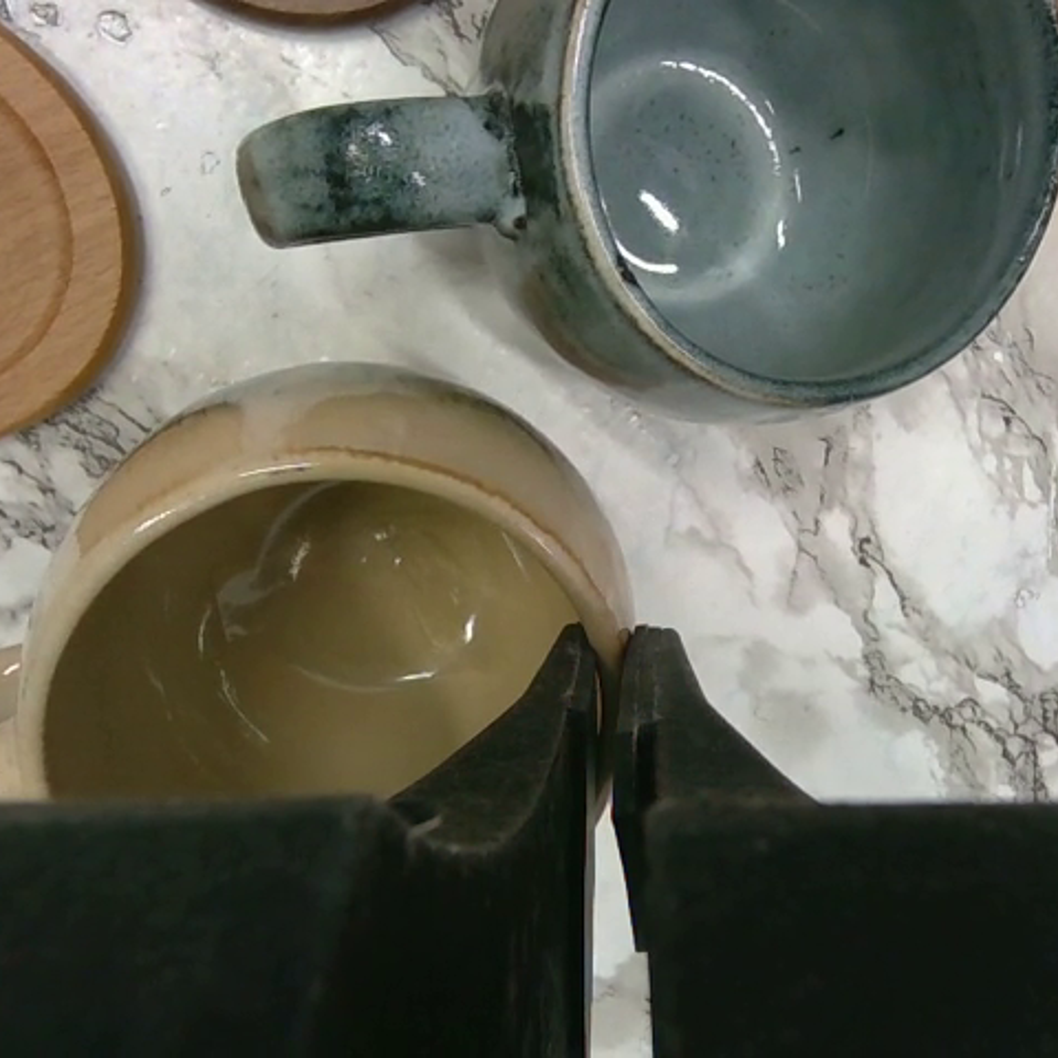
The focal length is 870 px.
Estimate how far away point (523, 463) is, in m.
0.137
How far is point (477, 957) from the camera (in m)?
0.048
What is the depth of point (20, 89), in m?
0.165
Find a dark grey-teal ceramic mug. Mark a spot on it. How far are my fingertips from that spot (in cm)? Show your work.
Where the fingertips would meet: at (619, 639), depth ≈ 14.9 cm
Dark grey-teal ceramic mug: at (765, 203), depth ≈ 20.2 cm
Ahead = object depth − fingertip depth = 20.2 − 14.9 = 5.3 cm
Right of the fingertips ≈ 3.2 cm
Down from the fingertips ≈ -9.5 cm
Straight-line distance = √(ahead² + right² + down²) = √(5.3² + 3.2² + (-9.5)²) = 11.3 cm
